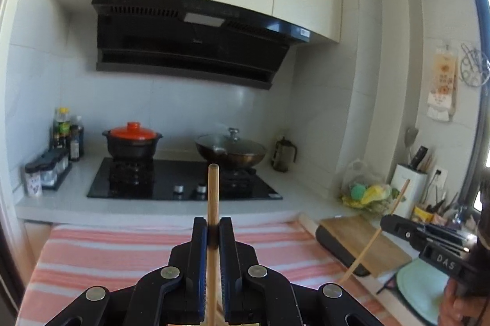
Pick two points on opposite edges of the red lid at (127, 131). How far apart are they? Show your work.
True size ≈ 17.7 cm
Edge pixels: (109, 131), (153, 131)
Size in pixels = 153 − 109 = 44 px
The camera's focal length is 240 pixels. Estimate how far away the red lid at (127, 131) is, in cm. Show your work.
Depth = focal length × true size ÷ size in pixels = 240 × 17.7 ÷ 44 = 96.5 cm
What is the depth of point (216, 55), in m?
1.035
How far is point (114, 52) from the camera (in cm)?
93.7
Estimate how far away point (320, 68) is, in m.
1.074
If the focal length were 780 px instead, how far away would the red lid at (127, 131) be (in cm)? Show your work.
Depth = focal length × true size ÷ size in pixels = 780 × 17.7 ÷ 44 = 313.8 cm
